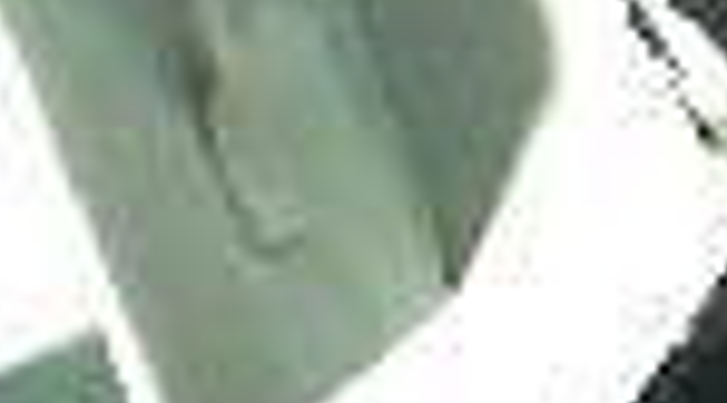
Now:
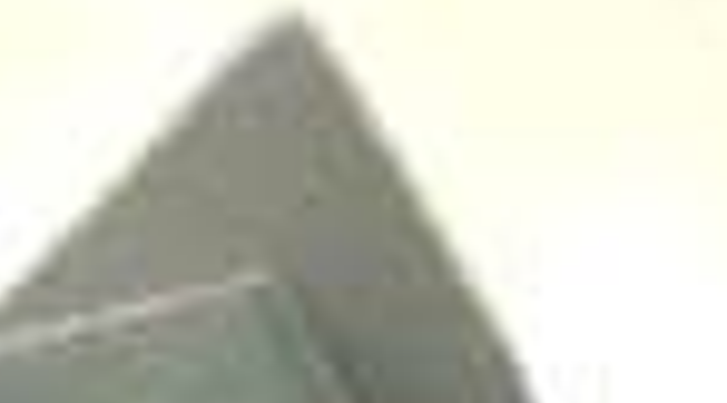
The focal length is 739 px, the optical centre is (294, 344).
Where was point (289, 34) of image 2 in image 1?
out of view
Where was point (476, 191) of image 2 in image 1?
out of view
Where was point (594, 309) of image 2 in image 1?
out of view
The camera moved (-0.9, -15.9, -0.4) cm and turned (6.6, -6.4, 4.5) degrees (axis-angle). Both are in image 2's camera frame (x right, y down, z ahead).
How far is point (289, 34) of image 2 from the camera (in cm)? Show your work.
In image 1: out of view, so can't triangulate
Depth: about 24.3 cm
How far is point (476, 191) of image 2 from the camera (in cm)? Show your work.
In image 1: out of view, so can't triangulate
Depth: about 22.0 cm
